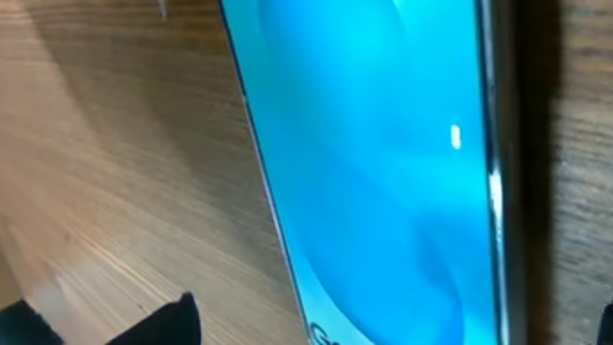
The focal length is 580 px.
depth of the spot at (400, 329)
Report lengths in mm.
I'd say 123 mm.
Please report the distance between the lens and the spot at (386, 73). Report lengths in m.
It's about 0.089 m away.
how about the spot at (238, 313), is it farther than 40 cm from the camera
no
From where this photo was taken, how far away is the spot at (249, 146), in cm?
Maybe 15.9 cm.
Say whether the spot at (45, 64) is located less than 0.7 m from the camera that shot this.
yes
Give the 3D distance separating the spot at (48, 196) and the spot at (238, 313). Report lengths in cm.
The distance is about 22.3 cm.
